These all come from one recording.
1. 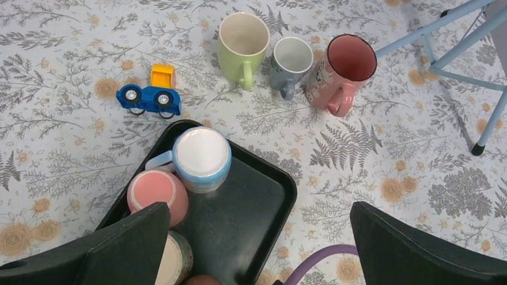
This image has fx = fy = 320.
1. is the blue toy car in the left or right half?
Left
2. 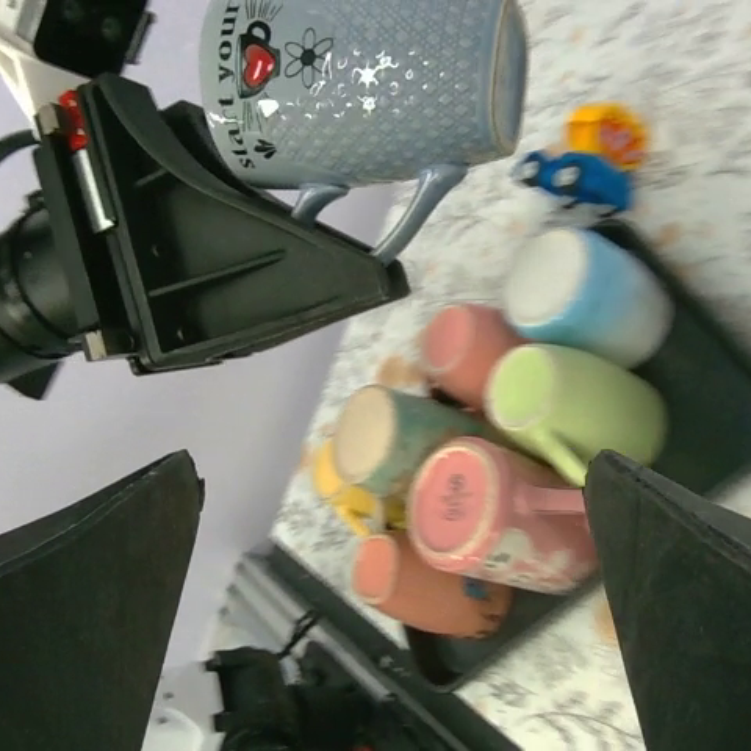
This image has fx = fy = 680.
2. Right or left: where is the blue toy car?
Right
